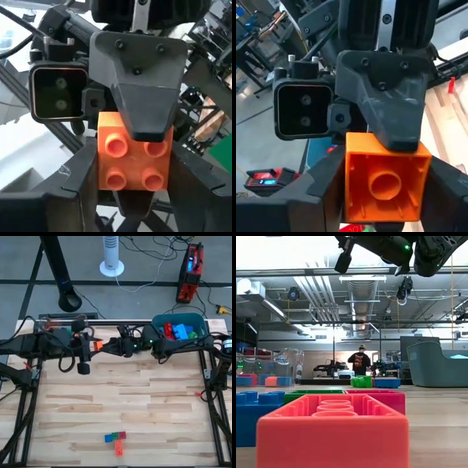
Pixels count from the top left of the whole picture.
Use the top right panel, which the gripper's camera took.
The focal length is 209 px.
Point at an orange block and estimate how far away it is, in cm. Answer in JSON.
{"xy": [349, 187], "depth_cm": 8.3}
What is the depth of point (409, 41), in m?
0.150
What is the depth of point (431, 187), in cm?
7.5
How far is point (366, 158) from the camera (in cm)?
8.2
